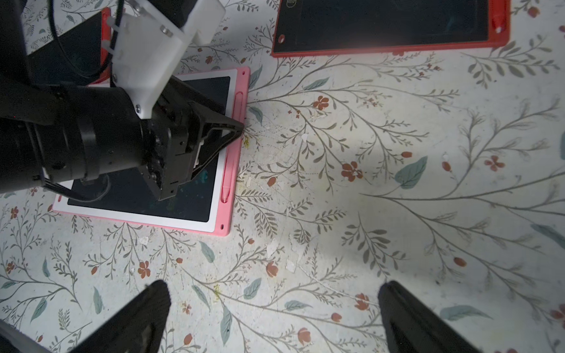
depth order the tablet at [185, 221] vs point [277, 325] - farther: The tablet at [185, 221]
depth order point [121, 152] vs the pink stylus at [232, 153] - farther: The pink stylus at [232, 153]
depth order point [46, 352] vs point [95, 104] - farther: Point [46, 352]
depth order point [73, 47] vs point [466, 142] - farther: Point [73, 47]
point [339, 136] camera range: 21.8 cm
